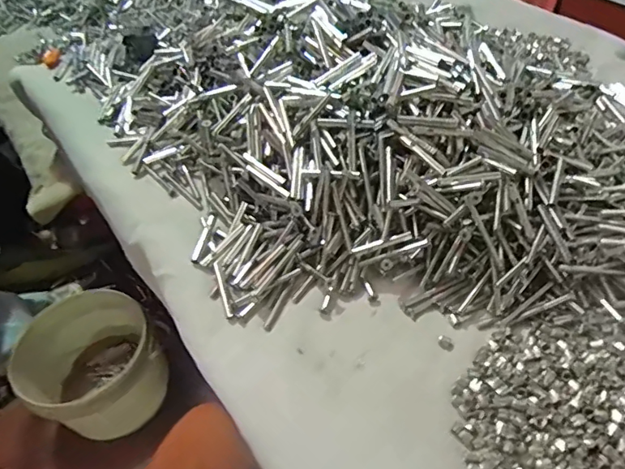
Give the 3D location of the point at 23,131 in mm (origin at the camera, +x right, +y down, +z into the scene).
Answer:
(-625, -224, 1096)

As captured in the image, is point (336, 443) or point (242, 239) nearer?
point (336, 443)

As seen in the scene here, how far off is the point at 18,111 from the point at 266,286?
3.300 feet

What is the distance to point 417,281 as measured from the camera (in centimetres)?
53.0

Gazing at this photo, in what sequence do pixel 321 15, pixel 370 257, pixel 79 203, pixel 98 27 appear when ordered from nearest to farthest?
1. pixel 370 257
2. pixel 321 15
3. pixel 79 203
4. pixel 98 27

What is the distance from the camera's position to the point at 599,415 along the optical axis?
40.0 centimetres

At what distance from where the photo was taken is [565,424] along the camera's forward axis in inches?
15.80

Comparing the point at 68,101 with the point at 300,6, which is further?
the point at 68,101

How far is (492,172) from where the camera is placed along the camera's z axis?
0.495 meters

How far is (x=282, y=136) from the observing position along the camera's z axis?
22.69 inches

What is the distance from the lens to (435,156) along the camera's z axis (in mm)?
518

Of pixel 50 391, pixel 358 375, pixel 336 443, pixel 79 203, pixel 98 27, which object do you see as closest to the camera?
pixel 336 443

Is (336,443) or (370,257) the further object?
(370,257)

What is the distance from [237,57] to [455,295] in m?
0.414

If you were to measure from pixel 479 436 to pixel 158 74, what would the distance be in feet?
2.200

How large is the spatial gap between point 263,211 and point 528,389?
348 millimetres

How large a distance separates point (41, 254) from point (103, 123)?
2.336 ft

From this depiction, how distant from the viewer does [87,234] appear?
1312 mm

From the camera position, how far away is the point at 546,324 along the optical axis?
478mm

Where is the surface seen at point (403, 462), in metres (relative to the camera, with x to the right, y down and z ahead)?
(0.077, 0.192, 0.404)

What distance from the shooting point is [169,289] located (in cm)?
55.4

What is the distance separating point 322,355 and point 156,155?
37.3 cm

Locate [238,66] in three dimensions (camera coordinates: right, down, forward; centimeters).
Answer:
(-9.4, -21.5, 62.8)
